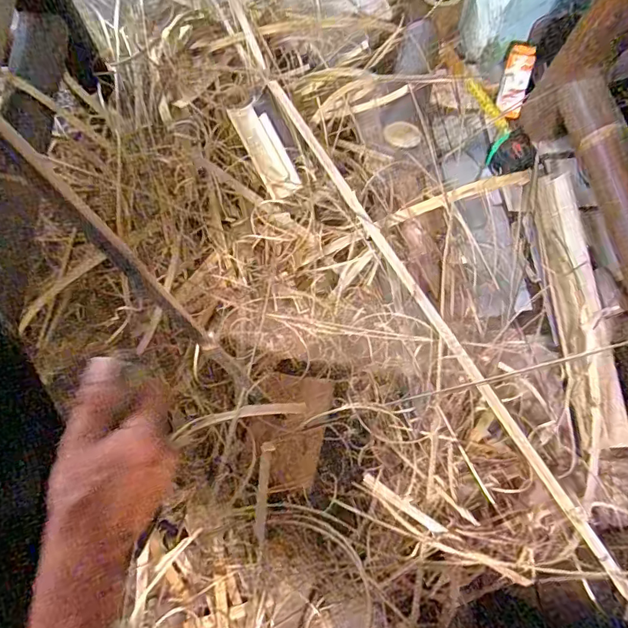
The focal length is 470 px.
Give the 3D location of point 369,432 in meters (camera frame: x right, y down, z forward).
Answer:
(0.079, 0.169, 0.671)

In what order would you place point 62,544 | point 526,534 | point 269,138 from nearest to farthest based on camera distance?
point 62,544 < point 526,534 < point 269,138

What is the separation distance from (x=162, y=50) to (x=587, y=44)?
0.66 m

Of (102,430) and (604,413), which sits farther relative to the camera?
(604,413)

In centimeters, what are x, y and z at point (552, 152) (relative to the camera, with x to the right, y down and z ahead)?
(42.9, -29.0, 84.4)

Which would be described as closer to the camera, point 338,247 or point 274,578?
point 274,578

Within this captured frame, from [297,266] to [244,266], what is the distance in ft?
0.30

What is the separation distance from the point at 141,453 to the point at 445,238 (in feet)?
1.88

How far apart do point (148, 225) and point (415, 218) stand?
420 mm

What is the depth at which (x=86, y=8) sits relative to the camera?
3.110 ft

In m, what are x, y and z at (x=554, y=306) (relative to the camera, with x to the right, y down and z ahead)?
(0.383, -0.012, 0.748)

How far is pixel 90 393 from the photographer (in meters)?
0.33

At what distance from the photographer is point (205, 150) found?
28.61 inches

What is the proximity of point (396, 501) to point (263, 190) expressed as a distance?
1.691 ft

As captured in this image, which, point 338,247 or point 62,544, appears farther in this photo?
point 338,247

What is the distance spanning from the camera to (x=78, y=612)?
30.9cm

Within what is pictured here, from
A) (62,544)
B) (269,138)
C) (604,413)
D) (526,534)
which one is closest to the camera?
(62,544)

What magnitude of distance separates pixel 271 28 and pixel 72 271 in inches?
21.31

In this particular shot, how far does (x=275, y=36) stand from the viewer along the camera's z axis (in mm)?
833

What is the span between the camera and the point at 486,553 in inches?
23.74

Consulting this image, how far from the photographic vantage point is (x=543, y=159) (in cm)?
84.4

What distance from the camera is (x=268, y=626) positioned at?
631mm

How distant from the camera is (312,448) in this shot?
68.0 cm
